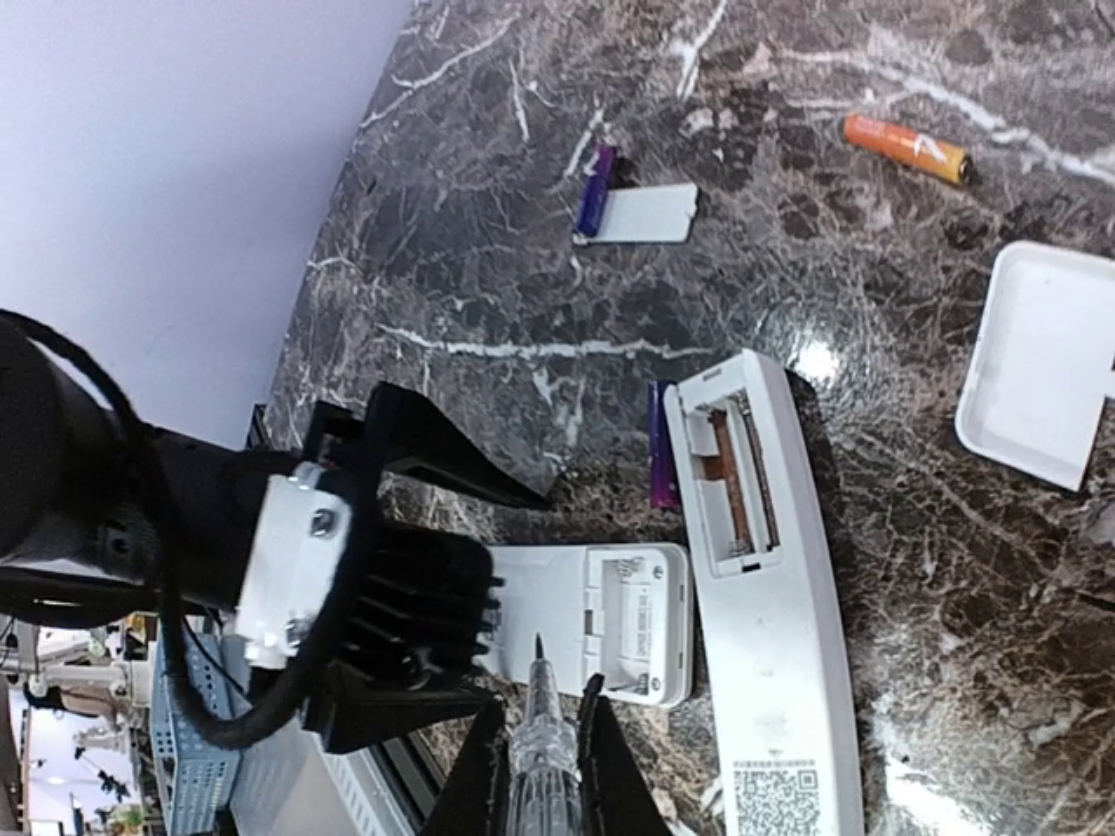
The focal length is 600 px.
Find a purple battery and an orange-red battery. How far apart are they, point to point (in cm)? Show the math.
Purple battery: at (659, 495), depth ≈ 19.2 cm
Orange-red battery: at (899, 143), depth ≈ 14.0 cm
Gap across the image ≈ 12.5 cm
Depth gap = 19.2 − 14.0 = 5.2 cm
Total distance = √(gap across the image² + depth gap²) = √(12.5² + 5.2²) = 13.5 cm
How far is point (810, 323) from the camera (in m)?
0.168
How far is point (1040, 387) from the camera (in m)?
0.110
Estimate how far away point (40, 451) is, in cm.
9.2
